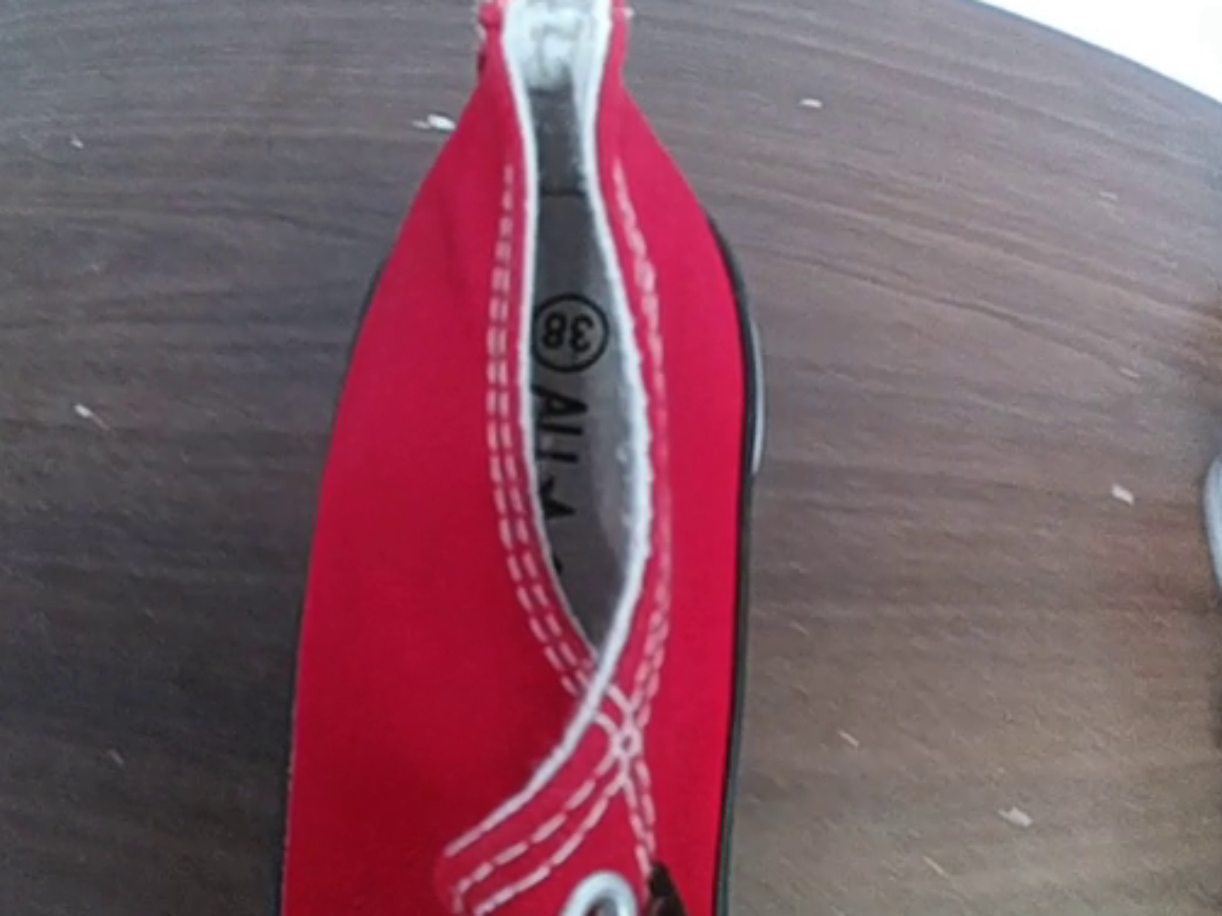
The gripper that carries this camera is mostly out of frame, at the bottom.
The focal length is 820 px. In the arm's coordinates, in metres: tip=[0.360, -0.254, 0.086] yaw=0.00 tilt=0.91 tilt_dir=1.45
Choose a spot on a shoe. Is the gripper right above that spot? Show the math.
Shoe: at (504, 858)
Going straight down, the gripper lands at: (586, 900)
Error right in the picture ≈ -0.012 m
Error up in the picture ≈ 0.005 m
Picture right, in the arm's axes = (cos(yaw), sin(yaw)) = (cos(0.00), sin(0.00)) = (1.000, 0.000)
Picture up, in the arm's axes = (-sin(yaw), cos(yaw)) = (0.000, 1.000)
Move = error right * picture right + error up * picture up = -0.012 * (1.000, 0.000) + 0.005 * (0.000, 1.000) = (-0.012, 0.005) m
Goal = tip + move = (0.360, -0.254) + (-0.012, 0.005) = (0.348, -0.249) m
Distance to move = sqrt((-0.012)^2 + 0.005^2) = 0.013 m
Lined up (within 0.02 m)? 0.013 < 0.02, so yes
